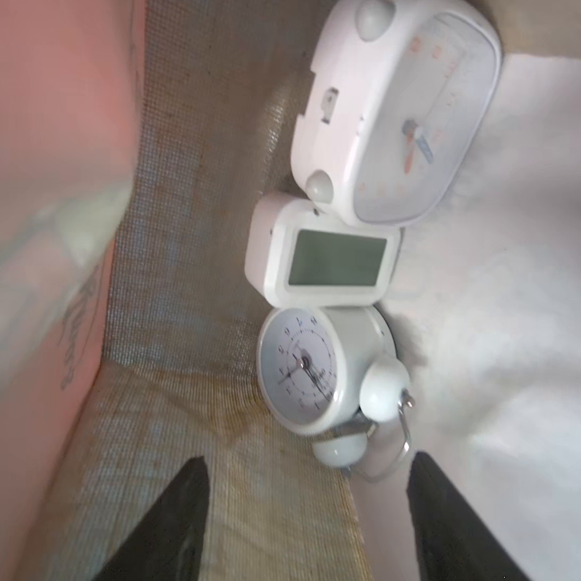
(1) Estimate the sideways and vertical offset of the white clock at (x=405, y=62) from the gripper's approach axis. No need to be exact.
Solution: right 0.04 meters / up 0.10 meters
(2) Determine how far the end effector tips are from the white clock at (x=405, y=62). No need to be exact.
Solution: 0.14 meters
